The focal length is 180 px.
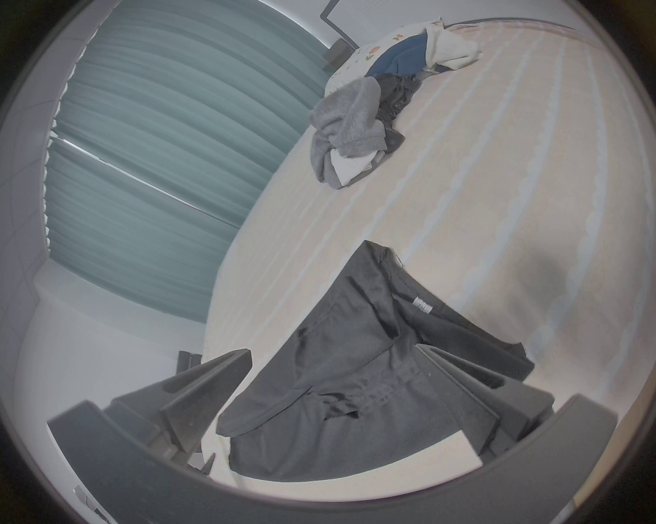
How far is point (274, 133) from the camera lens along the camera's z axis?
1.159 m

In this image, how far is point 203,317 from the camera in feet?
6.769

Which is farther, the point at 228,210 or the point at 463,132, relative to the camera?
the point at 228,210

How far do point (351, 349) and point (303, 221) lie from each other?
31.8 cm

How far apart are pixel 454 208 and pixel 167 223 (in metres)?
1.940

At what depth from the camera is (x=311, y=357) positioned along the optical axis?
0.234 meters

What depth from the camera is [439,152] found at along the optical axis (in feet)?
0.653

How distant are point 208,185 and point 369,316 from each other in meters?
1.601

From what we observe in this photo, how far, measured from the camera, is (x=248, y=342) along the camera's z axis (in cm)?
42.0

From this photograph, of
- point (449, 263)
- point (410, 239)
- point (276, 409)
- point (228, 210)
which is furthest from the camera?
point (228, 210)

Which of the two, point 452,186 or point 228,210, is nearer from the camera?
point 452,186

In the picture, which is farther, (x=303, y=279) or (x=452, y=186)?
(x=303, y=279)

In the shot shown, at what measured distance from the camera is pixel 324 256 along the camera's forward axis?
1.009ft

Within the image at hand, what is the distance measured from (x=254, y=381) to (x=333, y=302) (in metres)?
0.277

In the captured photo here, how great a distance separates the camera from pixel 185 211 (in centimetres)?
124.8

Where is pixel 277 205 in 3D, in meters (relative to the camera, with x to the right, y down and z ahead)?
(-0.200, -0.227, 0.669)

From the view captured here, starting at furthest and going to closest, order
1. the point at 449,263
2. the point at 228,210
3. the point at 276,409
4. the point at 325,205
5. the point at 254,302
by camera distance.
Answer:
the point at 228,210 → the point at 254,302 → the point at 325,205 → the point at 276,409 → the point at 449,263

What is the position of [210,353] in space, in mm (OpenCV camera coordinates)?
(-575, 447, 705)

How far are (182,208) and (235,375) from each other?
5.753ft

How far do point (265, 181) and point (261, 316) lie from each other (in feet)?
4.285

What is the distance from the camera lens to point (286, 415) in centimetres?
21.8

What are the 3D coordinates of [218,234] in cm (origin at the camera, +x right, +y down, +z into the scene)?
(-103.9, -26.6, 149.6)

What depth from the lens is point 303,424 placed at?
0.189m
